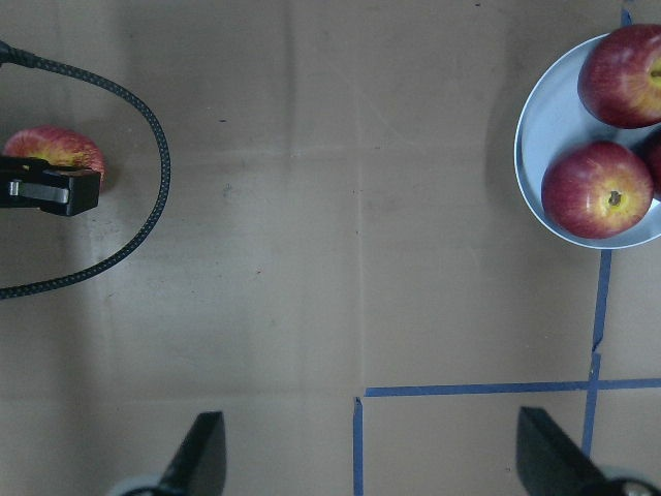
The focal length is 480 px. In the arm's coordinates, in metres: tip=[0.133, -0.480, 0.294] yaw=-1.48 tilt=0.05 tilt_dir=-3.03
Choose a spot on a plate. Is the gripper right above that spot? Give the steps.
Plate: pixel (556, 123)
Spot straight below the gripper: (347, 262)
Error right in the picture ≈ 0.184 m
Error up in the picture ≈ 0.122 m
Picture right, in the arm's axes = (cos(yaw), sin(yaw)) = (cos(-1.48), sin(-1.48)) = (0.091, -0.996)
Picture up, in the arm's axes = (-sin(yaw), cos(yaw)) = (0.996, 0.091)
Move = error right × picture right + error up × picture up = 0.184 × (0.091, -0.996) + 0.122 × (0.996, 0.091) = (0.138, -0.172) m
New position = tip + move = (0.133, -0.480) + (0.138, -0.172) = (0.271, -0.652) m
Distance to move = √(0.138² + (-0.172)²) = 0.221 m
Lined up (within 0.02 m)? 0.221 ≥ 0.02, so no
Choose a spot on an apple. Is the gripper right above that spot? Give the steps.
Apple: pixel (597, 186)
Spot straight below the gripper: (347, 262)
Error right in the picture ≈ 0.192 m
Error up in the picture ≈ 0.068 m
Picture right, in the arm's axes = (cos(yaw), sin(yaw)) = (cos(-1.48), sin(-1.48)) = (0.091, -0.996)
Picture up, in the arm's axes = (-sin(yaw), cos(yaw)) = (0.996, 0.091)
Move = error right × picture right + error up × picture up = 0.192 × (0.091, -0.996) + 0.068 × (0.996, 0.091) = (0.085, -0.185) m
New position = tip + move = (0.133, -0.480) + (0.085, -0.185) = (0.218, -0.665) m
Distance to move = √(0.085² + (-0.185)²) = 0.204 m
Lined up (within 0.02 m)? 0.204 ≥ 0.02, so no
